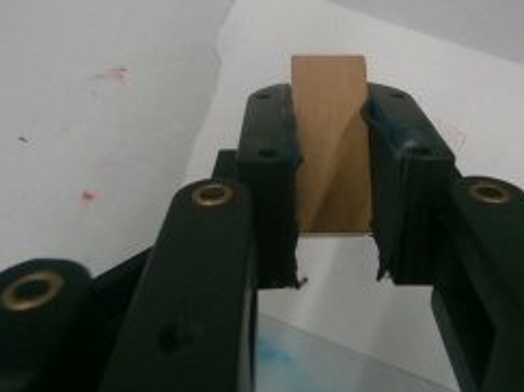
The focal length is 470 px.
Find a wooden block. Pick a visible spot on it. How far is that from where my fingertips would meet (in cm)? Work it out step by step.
Where the fingertips would meet: at (322, 135), depth ≈ 10.8 cm
Wooden block: at (328, 76), depth ≈ 10.3 cm
Forward = object depth − fingertip depth = 10.3 − 10.8 = -0.5 cm
Right of the fingertips ≈ 0.1 cm
Down from the fingertips ≈ -1.3 cm
Total distance = √(forward² + right² + down²) = √((-0.5)² + 0.1² + (-1.3)²) = 1.4 cm
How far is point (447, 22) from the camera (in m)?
0.165
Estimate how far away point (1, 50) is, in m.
0.166
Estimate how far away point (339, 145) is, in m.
0.101
